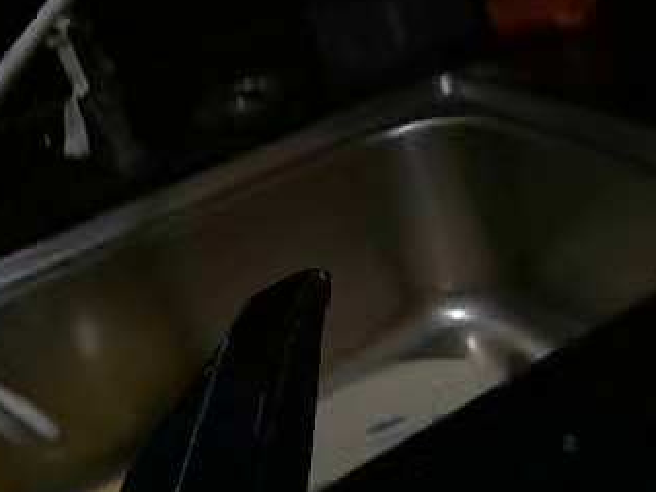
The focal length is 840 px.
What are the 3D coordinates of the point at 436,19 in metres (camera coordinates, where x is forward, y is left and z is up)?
(0.694, -0.093, 0.194)

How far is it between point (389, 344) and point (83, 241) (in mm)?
251

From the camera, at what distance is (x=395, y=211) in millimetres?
676

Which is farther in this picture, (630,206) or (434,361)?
(434,361)

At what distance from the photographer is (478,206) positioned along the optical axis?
65.0 cm

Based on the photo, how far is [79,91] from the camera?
61.5 centimetres

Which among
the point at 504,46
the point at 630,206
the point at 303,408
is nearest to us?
the point at 303,408

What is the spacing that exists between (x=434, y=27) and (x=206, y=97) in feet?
0.660

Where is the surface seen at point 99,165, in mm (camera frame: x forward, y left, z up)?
(677, 177, 65)

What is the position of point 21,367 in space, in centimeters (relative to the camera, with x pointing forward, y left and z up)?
(62.8, 21.3, -8.3)

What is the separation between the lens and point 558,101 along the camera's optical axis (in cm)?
55.1

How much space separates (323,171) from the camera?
65.5cm

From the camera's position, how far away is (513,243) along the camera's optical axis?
638mm

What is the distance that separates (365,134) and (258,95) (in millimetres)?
100

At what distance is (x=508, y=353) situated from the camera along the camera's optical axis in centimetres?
64.0

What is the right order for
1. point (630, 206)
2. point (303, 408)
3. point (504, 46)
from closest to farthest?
1. point (303, 408)
2. point (630, 206)
3. point (504, 46)

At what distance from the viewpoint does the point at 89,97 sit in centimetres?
61.6

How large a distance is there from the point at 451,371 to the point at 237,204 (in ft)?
0.688

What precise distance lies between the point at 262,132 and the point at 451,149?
0.150 metres

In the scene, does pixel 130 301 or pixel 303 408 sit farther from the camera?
pixel 130 301

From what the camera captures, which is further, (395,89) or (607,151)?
(395,89)

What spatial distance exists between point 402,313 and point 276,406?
621 mm

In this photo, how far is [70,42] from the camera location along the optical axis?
607 millimetres
